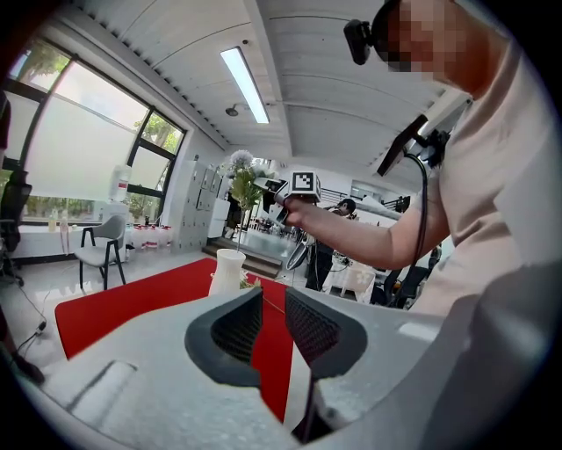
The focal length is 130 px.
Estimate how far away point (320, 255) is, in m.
1.69
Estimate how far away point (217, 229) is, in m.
3.36
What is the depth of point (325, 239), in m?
0.31
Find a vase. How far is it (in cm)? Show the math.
Position in the image: (229, 260)
Edge pixels: (216, 271), (240, 276)
Size in the image = sqrt((240 - 216)^2 + (276 - 271)^2) = 25 px
True size: about 6.3 cm
Distance from the camera = focal length * true size / size in the image = 130 * 6.3 / 25 = 32.8 cm
